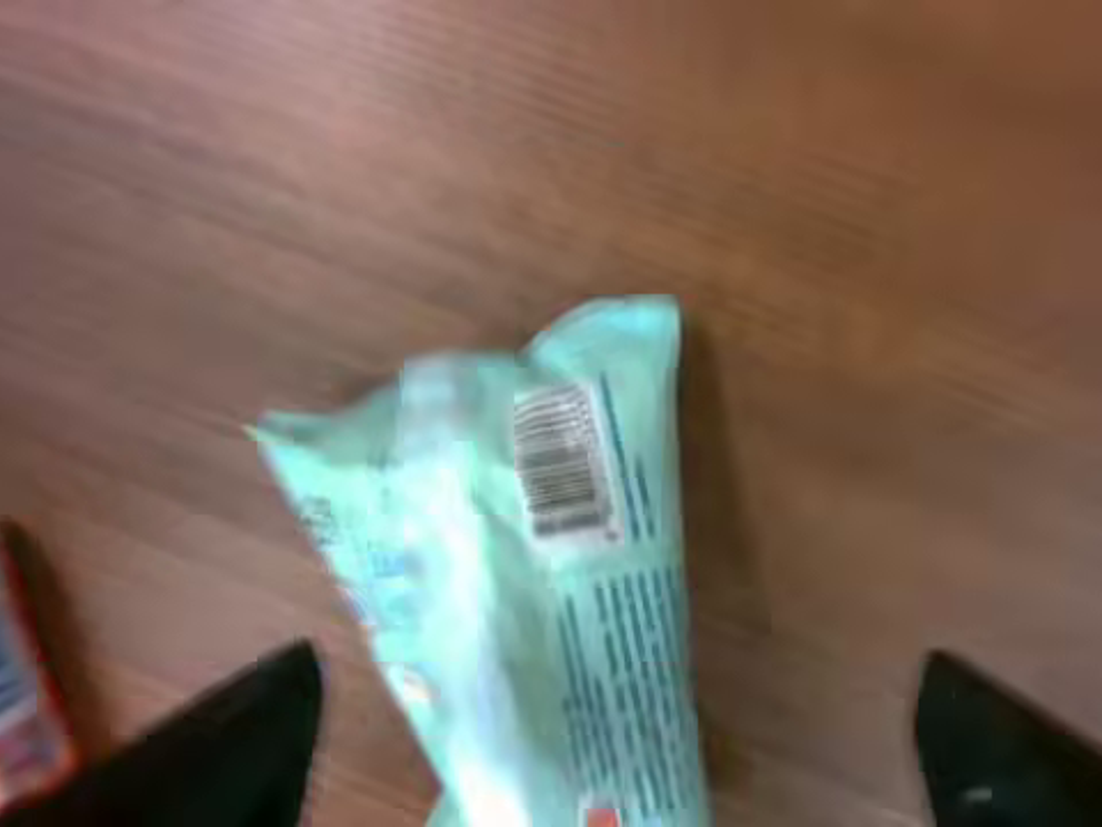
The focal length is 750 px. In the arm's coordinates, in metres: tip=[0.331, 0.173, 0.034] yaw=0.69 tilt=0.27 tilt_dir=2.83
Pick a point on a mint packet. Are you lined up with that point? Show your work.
Mint packet: at (545, 600)
Spot straight below the gripper: (636, 612)
Error right in the image ≈ -0.013 m
Error up in the image ≈ 0.002 m
Image right, in the arm's axes = (cos(yaw), sin(yaw)) = (cos(0.69), sin(0.69)) = (0.771, 0.637)
Image up, in the arm's axes = (-sin(yaw), cos(yaw)) = (-0.637, 0.771)
Move = error right * image right + error up * image up = -0.013 * (0.771, 0.637) + 0.002 * (-0.637, 0.771) = (-0.011, -0.007) m
Goal = tip + move = (0.331, 0.173) + (-0.011, -0.007) = (0.320, 0.166) m
Distance to move = sqrt((-0.011)^2 + (-0.007)^2) = 0.013 m
Lined up (within 0.02 m)? 0.013 < 0.02, so yes
